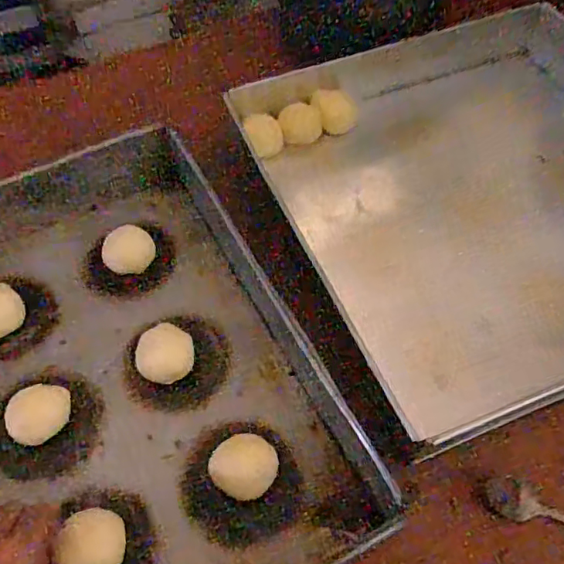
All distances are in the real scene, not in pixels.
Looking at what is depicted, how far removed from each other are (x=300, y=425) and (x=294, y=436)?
0.010 meters

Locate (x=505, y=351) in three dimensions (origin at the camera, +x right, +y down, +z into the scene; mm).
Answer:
(205, 63, 500)

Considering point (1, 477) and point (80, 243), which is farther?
point (80, 243)

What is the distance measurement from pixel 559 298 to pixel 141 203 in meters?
0.386

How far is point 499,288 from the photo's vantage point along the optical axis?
1.650 feet

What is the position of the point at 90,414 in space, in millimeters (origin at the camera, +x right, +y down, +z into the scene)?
(-159, 110, 453)

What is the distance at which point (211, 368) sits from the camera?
18.63 inches

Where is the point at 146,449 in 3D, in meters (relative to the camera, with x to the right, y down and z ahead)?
(-0.109, 0.134, 0.437)

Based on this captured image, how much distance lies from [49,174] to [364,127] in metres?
0.321

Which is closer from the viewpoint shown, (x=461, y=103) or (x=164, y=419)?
(x=164, y=419)

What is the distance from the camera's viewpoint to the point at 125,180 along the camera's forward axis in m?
0.525

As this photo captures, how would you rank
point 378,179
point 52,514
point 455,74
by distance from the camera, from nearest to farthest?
point 52,514 < point 455,74 < point 378,179

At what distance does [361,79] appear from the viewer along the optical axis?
56.2 centimetres

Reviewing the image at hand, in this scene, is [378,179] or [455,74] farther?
[378,179]

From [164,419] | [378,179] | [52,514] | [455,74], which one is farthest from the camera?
[378,179]

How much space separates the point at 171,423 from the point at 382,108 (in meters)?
0.372

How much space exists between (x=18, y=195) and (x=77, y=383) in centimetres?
19.3

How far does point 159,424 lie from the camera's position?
1.475 feet

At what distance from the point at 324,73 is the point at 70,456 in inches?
17.21

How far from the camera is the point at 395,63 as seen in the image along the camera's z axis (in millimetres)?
534

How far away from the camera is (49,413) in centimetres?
43.8

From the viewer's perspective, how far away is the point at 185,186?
0.519 m

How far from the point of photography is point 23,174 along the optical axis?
524 mm
